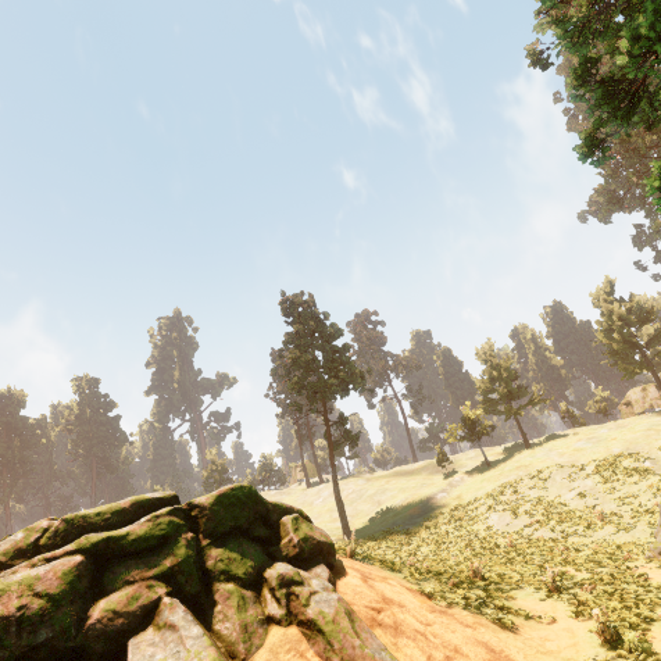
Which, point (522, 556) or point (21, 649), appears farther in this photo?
point (522, 556)

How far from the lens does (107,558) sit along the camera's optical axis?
9451mm

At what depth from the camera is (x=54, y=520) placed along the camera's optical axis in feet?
35.3

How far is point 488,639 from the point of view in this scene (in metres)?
10.2

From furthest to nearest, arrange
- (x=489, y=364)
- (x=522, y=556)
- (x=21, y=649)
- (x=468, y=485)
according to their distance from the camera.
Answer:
(x=489, y=364) > (x=468, y=485) > (x=522, y=556) > (x=21, y=649)

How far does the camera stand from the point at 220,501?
431 inches

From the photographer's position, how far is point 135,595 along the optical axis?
8.95m

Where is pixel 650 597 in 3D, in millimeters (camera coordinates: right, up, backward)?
(9775, -8159, -12061)

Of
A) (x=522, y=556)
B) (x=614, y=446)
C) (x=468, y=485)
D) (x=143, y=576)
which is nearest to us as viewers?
(x=143, y=576)

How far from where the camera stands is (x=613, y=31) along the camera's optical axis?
14.0 meters

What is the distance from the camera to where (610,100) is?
1476cm

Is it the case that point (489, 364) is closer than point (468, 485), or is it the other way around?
point (468, 485)

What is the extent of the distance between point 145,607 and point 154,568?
77cm

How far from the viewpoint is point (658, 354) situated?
44584 millimetres

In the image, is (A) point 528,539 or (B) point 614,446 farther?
(B) point 614,446

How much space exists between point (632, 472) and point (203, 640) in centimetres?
2968

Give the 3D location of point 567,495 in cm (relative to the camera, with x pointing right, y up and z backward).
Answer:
(1608, -1119, -2790)

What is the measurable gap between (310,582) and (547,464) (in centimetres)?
3095

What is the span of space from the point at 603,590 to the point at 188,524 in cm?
1307

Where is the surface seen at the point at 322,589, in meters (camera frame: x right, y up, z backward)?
(-0.15, -6.08, -9.87)

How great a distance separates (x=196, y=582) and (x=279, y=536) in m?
2.73

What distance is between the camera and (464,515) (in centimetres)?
3204

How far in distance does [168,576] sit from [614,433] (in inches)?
1599
